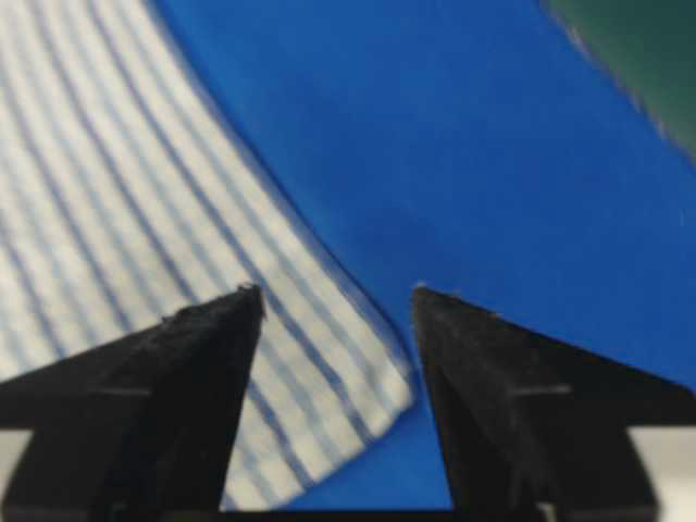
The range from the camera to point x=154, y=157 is 332 mm.
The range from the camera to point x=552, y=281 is 303 mm.
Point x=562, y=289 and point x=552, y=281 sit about 5 mm from each other.
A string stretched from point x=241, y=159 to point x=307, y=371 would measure 108 mm.
